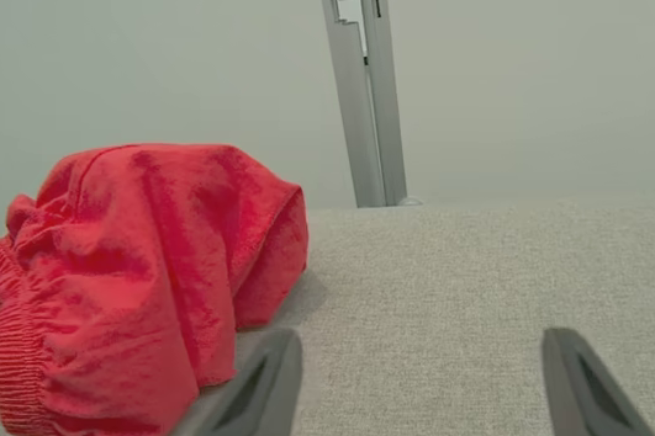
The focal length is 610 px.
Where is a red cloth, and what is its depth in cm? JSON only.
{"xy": [149, 255], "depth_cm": 25.9}
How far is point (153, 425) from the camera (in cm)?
26.5
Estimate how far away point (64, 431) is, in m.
0.258
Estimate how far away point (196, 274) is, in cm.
27.8
